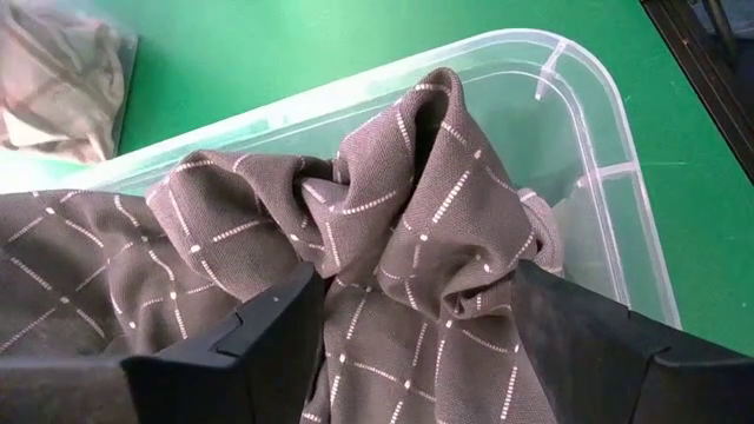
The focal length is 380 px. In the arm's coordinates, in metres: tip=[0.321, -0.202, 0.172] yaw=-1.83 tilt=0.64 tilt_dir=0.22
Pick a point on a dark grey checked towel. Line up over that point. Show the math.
Dark grey checked towel: pixel (389, 224)
Where the gripper would land: (442, 286)
Error right in the image ≈ -0.014 m
Error up in the image ≈ 0.022 m
Image right, in the arm's axes = (cos(yaw), sin(yaw)) = (cos(-1.83), sin(-1.83)) = (-0.256, -0.967)
Image up, in the arm's axes = (-sin(yaw), cos(yaw)) = (0.967, -0.256)
Move = error right · image right + error up · image up = -0.014 · (-0.256, -0.967) + 0.022 · (0.967, -0.256) = (0.025, 0.008) m
Goal = tip + move = (0.321, -0.202) + (0.025, 0.008) = (0.346, -0.194) m
Distance to move = √(0.025² + 0.008²) = 0.026 m
Lined up before moving (within 0.02 m)? 0.026 ≥ 0.02, so no
